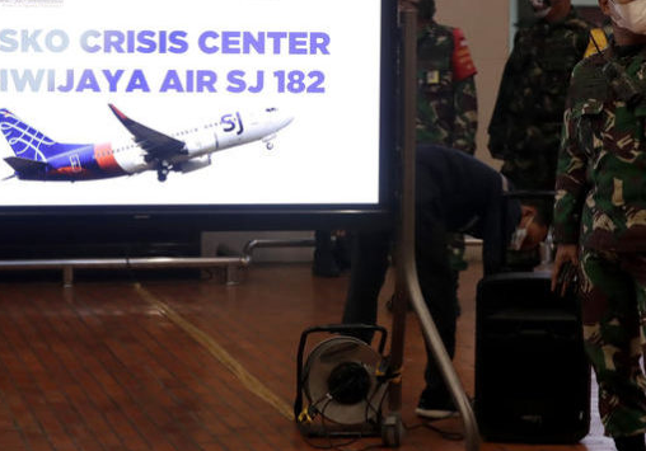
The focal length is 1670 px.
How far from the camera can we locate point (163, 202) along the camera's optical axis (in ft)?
21.5

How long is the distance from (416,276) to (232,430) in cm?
99

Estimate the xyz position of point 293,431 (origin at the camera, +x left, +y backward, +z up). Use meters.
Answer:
(0.12, -6.78, -0.83)

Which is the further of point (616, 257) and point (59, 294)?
point (59, 294)

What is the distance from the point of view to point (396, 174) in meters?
6.76

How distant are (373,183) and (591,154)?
1.29 metres

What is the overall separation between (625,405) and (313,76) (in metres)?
1.88

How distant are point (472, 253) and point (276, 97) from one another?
244 inches

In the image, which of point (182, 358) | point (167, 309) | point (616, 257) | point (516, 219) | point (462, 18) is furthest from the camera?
point (462, 18)

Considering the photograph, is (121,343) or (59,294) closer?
(121,343)

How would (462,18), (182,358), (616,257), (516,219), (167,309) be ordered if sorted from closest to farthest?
1. (616,257)
2. (516,219)
3. (182,358)
4. (167,309)
5. (462,18)

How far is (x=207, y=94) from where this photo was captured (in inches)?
258

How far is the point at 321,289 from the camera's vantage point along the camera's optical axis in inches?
435

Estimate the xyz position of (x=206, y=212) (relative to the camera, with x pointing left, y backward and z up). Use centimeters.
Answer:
(46, -656, 5)

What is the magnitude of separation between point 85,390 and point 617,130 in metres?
3.10

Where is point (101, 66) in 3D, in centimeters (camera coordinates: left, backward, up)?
(86, -648, 62)

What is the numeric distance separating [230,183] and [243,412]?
1087 mm

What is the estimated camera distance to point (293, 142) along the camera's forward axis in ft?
21.8

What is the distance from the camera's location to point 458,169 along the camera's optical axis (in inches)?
269

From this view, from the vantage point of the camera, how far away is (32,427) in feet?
22.3

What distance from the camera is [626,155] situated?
5.45 meters

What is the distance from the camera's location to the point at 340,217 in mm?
6651

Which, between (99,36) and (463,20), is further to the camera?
(463,20)
